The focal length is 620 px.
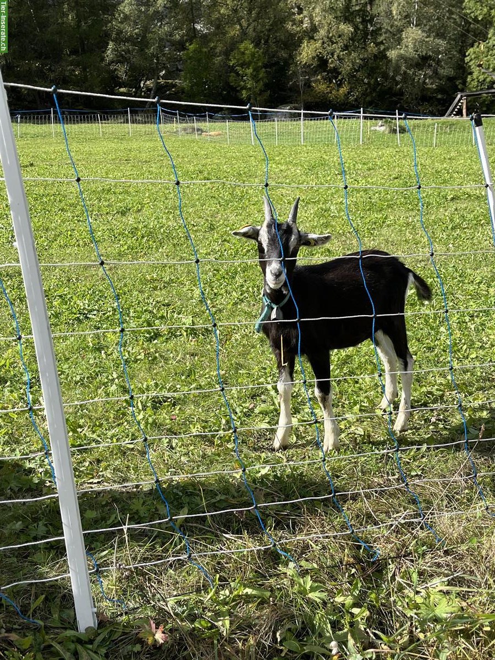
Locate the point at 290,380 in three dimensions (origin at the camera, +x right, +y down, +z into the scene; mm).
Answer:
(292, 345, 4254)

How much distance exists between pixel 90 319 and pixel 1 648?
428 cm

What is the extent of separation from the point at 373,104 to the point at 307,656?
2006 inches

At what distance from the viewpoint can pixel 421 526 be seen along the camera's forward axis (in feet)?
10.9

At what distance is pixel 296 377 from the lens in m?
5.23

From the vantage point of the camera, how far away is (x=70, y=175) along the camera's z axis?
1641 cm

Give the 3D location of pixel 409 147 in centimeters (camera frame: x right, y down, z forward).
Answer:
(565, -637, 2162)

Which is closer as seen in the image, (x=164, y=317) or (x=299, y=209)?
(x=164, y=317)

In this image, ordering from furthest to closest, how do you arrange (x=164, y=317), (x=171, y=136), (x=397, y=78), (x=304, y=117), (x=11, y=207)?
(x=397, y=78) > (x=304, y=117) > (x=171, y=136) > (x=164, y=317) > (x=11, y=207)

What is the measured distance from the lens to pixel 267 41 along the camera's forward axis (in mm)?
53031

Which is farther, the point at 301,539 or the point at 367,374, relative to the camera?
the point at 367,374

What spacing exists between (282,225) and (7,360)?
10.0 feet

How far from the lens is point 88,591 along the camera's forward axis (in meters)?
2.70

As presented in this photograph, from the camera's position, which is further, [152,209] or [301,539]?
[152,209]

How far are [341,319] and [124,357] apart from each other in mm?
2337

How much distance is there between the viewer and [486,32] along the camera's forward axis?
150 ft

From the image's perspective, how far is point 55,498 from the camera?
12.1 ft

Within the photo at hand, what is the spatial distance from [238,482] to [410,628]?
1395mm

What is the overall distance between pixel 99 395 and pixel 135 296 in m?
2.49

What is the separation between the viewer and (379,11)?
47250 mm

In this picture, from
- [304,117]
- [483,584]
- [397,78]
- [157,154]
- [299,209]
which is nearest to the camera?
[483,584]

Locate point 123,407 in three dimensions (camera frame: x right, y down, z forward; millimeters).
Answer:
(-965, 601, 4828)

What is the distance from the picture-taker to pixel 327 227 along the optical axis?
34.7 ft
